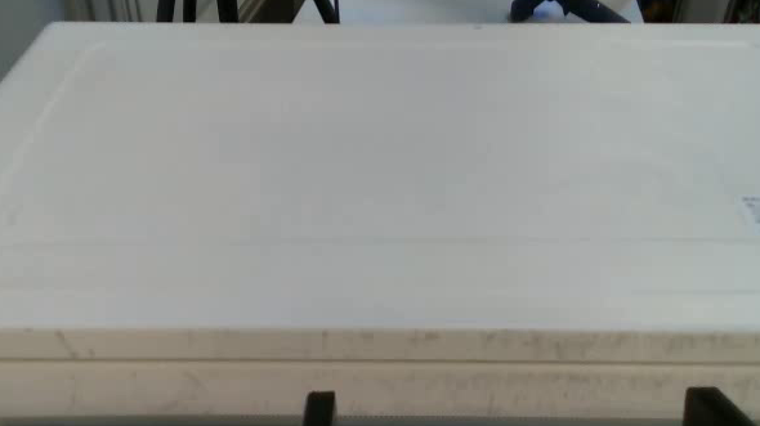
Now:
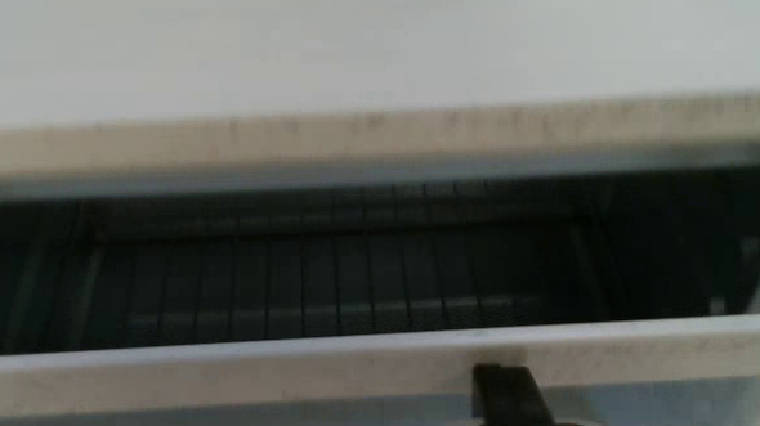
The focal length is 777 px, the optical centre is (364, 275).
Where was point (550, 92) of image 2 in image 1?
[555, 330]
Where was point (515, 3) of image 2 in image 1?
[531, 253]
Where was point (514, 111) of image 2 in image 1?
[528, 343]
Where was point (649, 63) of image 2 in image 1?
[630, 311]
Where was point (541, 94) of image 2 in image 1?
[548, 332]
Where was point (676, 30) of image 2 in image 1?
[652, 283]
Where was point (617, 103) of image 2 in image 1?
[605, 341]
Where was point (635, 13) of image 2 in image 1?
[622, 267]
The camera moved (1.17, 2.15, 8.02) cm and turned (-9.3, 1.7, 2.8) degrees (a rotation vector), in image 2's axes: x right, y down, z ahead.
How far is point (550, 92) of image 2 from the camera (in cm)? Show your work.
Same point in image 1: (555, 330)
Lens distortion: small
Without the rotation = (555, 330) rotated by (9.3, -1.7, -2.8) degrees = (531, 195)
Parallax in y = 195 - 92 = 103 px
Pixels from centre = 195 - 275 = -80 px
Depth = (focal length * move down - pixels from centre * move ahead) / parallax = (777 * 2.15 - (-80) * 8.02) / 103 = (1670.55 - (-641.6)) / 103 = 2312.15 / 103 = 22.4 cm
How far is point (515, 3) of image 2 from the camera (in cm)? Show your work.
Same point in image 1: (531, 253)
Lens distortion: small
Without the rotation = (531, 253) rotated by (9.3, -1.7, -2.8) degrees = (505, 118)
Parallax in y = 118 - 3 = 115 px
Pixels from centre = 118 - 275 = -157 px
Depth = (focal length * move down - pixels from centre * move ahead) / parallax = (777 * 2.15 - (-157) * 8.02) / 115 = (1670.55 - (-1259.14)) / 115 = 2929.69 / 115 = 25.5 cm
